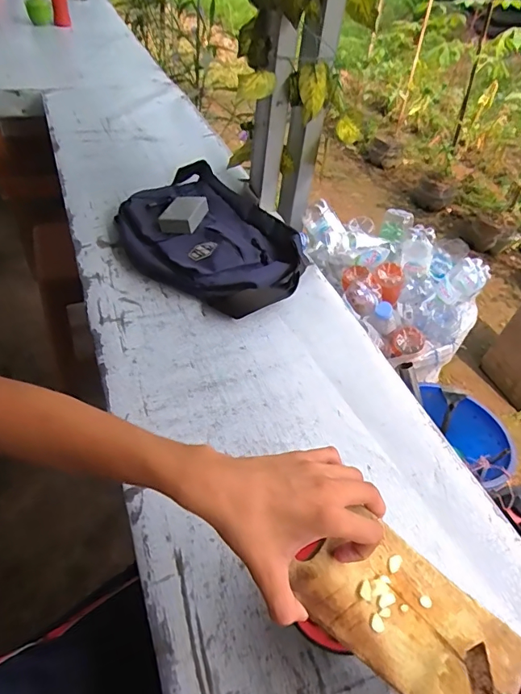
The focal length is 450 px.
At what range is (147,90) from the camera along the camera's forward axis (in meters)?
1.45

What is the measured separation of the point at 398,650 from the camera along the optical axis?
0.35 meters

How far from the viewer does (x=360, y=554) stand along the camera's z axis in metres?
0.34

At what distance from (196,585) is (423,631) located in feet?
0.72

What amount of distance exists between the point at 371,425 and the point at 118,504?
949 mm

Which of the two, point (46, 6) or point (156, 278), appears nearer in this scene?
point (156, 278)

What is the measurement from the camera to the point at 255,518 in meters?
0.32

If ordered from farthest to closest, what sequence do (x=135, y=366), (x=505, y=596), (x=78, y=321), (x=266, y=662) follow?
1. (x=78, y=321)
2. (x=135, y=366)
3. (x=505, y=596)
4. (x=266, y=662)

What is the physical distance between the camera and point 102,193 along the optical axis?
1.04 metres

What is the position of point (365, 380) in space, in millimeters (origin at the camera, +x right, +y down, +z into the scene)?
(154, 48, 659)

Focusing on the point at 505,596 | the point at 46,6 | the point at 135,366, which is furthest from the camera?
the point at 46,6

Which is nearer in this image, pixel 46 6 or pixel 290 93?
pixel 290 93

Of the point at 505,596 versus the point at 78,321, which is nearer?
the point at 505,596

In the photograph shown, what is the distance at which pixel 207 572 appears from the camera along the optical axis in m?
0.47

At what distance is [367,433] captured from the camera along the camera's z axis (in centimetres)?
60.3

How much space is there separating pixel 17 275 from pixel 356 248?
1.58 meters

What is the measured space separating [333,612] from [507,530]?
286mm

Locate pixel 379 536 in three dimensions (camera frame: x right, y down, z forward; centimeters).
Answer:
(8.8, 14.0, 33.1)

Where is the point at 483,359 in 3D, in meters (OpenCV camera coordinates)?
(0.960, 0.052, 1.942)

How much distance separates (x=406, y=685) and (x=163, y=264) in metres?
0.67

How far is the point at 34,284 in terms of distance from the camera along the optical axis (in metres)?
1.84

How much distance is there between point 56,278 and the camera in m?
1.35

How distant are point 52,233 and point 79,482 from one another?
0.72 meters
